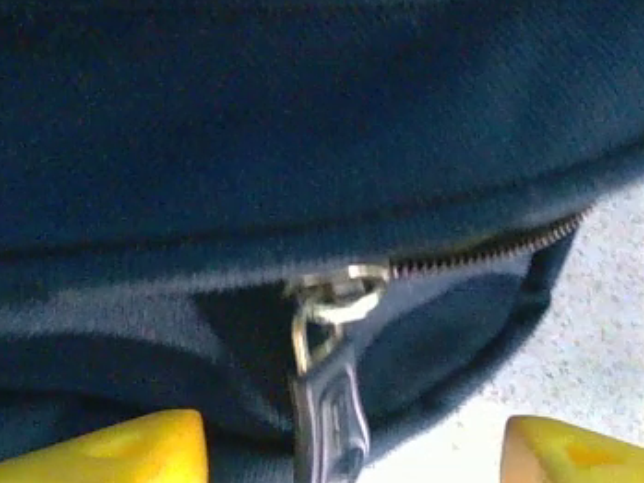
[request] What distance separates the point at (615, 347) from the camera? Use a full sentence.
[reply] Seen from the camera, the point at (615, 347) lies at a depth of 13.4 in.
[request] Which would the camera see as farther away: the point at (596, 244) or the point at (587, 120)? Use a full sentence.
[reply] Between the point at (596, 244) and the point at (587, 120), the more distant from the lens is the point at (596, 244).
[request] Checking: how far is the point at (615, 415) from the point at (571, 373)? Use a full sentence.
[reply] The estimated distance from the point at (571, 373) to the point at (615, 415) is 1.7 in.
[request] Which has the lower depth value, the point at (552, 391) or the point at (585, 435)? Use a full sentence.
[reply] Of the two, the point at (552, 391) and the point at (585, 435), the one nearest the camera is the point at (585, 435).
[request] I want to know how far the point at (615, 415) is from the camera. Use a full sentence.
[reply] From the lens, the point at (615, 415) is about 13.5 in away.
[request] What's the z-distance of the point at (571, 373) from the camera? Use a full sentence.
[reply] The range from the camera to the point at (571, 373) is 12.7 in.
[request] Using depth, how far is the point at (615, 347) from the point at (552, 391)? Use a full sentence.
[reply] The distance from the point at (615, 347) to the point at (552, 391) is 1.9 in.
